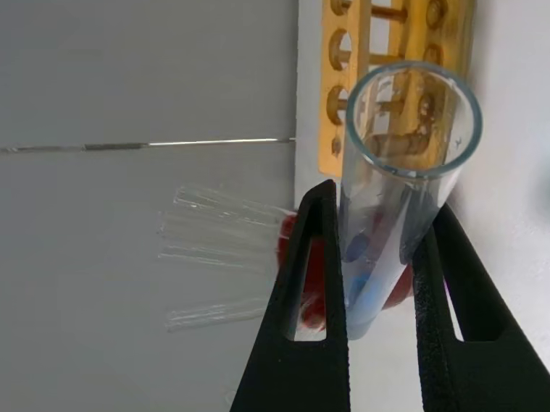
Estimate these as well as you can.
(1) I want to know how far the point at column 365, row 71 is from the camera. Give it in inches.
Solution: 9.8 in.
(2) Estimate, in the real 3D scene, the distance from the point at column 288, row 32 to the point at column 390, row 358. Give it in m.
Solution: 0.321 m.
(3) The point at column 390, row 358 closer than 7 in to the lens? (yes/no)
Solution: No.
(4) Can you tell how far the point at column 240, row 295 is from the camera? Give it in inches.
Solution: 20.2 in.
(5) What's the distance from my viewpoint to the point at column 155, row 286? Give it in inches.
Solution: 18.4 in.
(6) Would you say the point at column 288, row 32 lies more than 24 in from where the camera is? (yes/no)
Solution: No.
